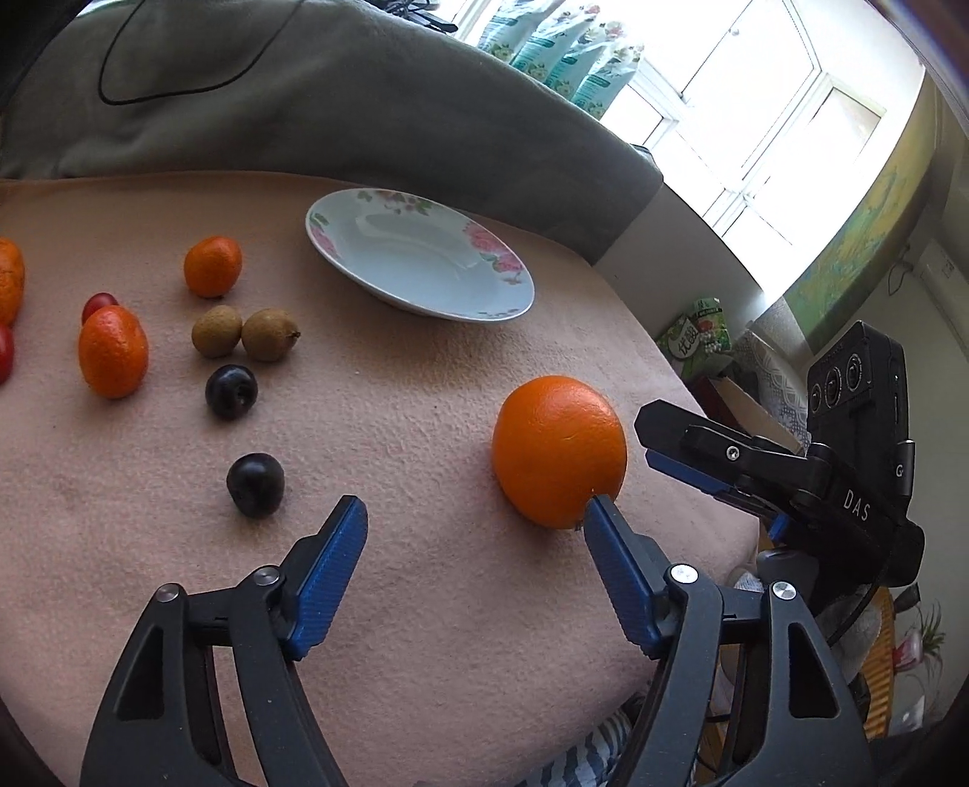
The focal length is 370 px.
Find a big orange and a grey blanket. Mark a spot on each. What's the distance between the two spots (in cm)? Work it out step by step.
Big orange: pixel (556, 441), depth ≈ 15.0 cm
Grey blanket: pixel (358, 94), depth ≈ 21.8 cm
Offset in the image plane ≈ 30.3 cm
Depth offset = 21.8 - 15.0 = 6.8 cm
Straight-line distance = √(offset in the image plane² + depth offset²) = √(30.3² + 6.8²) = 31.1 cm
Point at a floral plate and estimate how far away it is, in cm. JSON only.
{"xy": [412, 250], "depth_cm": 28.4}
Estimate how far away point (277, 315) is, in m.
0.156
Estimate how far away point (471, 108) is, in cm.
27.1
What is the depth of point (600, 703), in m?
0.124
